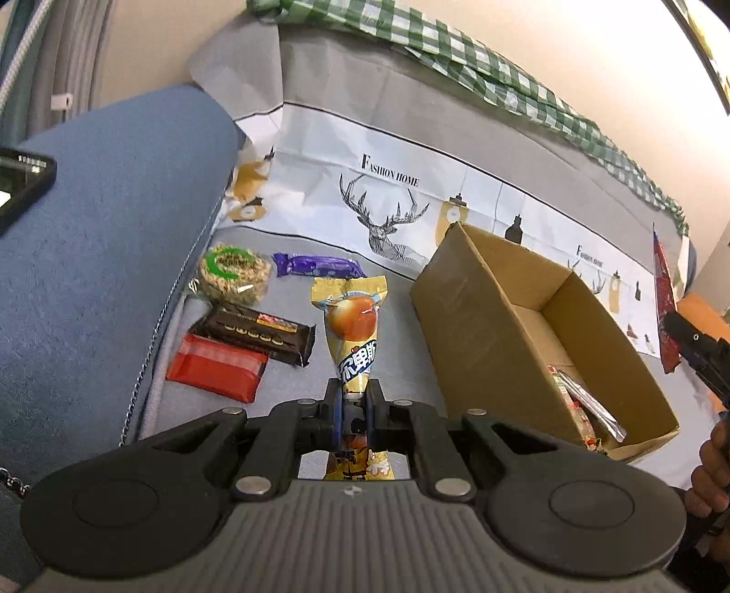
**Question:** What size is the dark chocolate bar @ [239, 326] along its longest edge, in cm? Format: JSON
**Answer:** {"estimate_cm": 11.0}

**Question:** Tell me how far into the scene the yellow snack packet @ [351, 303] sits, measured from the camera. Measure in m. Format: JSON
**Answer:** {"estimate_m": 0.136}

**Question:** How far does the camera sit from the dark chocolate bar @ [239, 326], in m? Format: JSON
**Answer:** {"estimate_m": 0.311}

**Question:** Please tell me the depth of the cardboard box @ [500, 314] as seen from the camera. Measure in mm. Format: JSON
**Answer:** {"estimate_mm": 309}

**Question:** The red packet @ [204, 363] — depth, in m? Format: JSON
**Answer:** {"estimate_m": 0.275}

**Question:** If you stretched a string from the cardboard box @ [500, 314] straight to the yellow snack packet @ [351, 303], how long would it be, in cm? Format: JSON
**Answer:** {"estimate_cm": 22.4}

